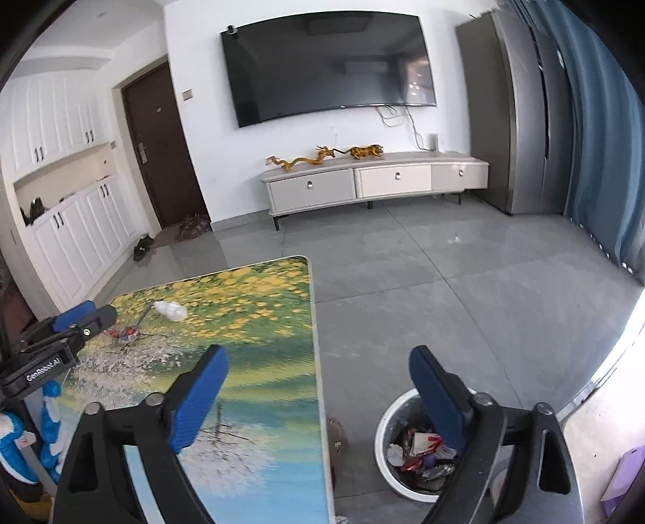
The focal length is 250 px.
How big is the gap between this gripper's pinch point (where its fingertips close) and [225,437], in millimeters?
207

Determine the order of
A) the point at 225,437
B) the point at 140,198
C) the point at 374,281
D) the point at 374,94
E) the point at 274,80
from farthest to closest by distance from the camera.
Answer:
the point at 140,198 > the point at 374,94 > the point at 274,80 > the point at 374,281 > the point at 225,437

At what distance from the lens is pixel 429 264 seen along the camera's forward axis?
1191mm

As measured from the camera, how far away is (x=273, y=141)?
5.442 feet

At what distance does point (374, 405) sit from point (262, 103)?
1913mm

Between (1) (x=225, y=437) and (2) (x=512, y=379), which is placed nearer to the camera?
(1) (x=225, y=437)

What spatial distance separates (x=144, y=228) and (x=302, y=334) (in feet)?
9.56

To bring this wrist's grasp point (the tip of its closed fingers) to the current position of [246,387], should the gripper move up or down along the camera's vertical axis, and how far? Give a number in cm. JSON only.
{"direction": "down", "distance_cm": 9.9}

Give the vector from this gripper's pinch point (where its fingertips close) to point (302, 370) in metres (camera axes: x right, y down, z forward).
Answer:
(-0.022, 0.075, 0.169)

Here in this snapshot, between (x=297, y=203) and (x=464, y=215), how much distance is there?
1.25 m

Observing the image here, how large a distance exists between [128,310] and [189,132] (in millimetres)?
1739

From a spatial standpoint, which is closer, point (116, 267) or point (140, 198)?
point (116, 267)

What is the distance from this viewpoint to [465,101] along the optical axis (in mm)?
1454

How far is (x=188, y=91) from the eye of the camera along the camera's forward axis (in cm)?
132.0

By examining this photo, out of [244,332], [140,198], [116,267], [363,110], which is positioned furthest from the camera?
[140,198]

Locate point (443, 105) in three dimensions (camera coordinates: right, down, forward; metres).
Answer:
(1.056, -1.484, 1.503)

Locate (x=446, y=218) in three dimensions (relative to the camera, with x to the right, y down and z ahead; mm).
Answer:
(926, -451, 1583)

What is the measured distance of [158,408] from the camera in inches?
2.44

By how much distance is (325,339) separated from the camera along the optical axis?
0.92 meters

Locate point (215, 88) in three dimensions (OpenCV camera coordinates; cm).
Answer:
(-78.4, -147.3, 134.7)

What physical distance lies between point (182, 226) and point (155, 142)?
1.10 metres

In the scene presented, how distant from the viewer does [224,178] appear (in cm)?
180.7

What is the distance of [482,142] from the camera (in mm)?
1504

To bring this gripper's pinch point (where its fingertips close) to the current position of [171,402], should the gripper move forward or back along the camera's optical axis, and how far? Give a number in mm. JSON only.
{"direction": "back", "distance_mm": 64}

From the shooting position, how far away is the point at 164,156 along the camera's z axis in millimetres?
2083

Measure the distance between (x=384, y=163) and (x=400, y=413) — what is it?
5.212 feet

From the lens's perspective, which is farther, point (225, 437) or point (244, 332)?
point (244, 332)
